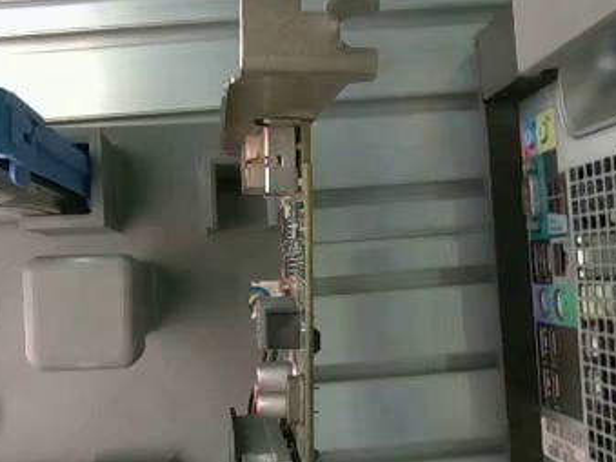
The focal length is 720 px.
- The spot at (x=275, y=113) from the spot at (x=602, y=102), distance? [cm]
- Looks like 15.5 cm.
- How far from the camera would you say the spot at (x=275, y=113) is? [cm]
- 14.3 cm from the camera.
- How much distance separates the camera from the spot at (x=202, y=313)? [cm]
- Close to 31.6 cm.
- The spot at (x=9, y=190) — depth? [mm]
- The spot at (x=9, y=190) sits about 204 mm away.
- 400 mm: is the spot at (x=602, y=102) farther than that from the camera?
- No.
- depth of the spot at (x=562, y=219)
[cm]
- Estimated at 28.7 cm.
